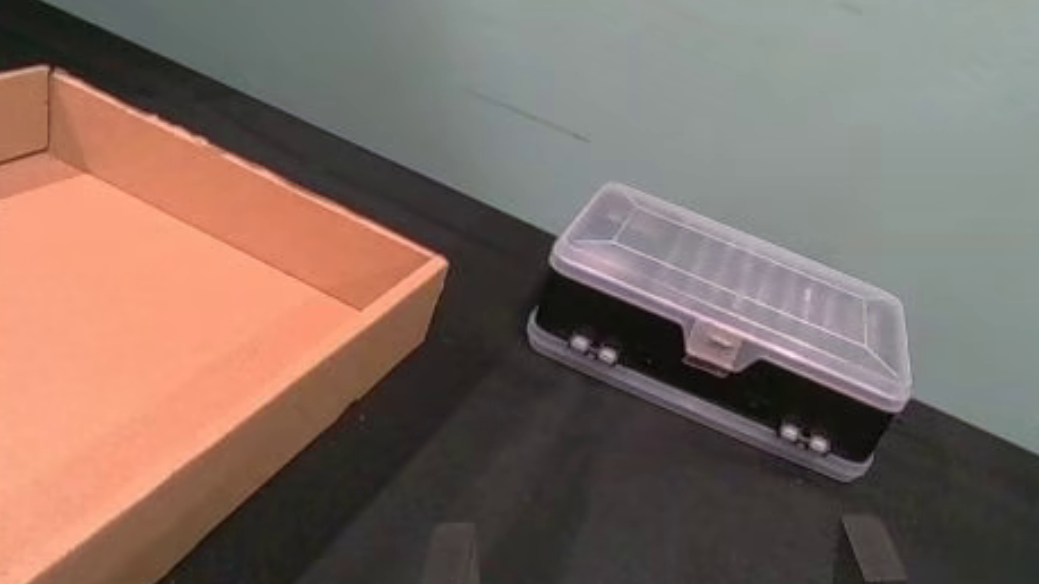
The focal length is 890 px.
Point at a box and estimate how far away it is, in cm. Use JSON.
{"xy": [763, 345], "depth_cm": 35.3}
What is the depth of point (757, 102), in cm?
68.5
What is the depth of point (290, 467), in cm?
28.4
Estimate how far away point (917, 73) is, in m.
0.64
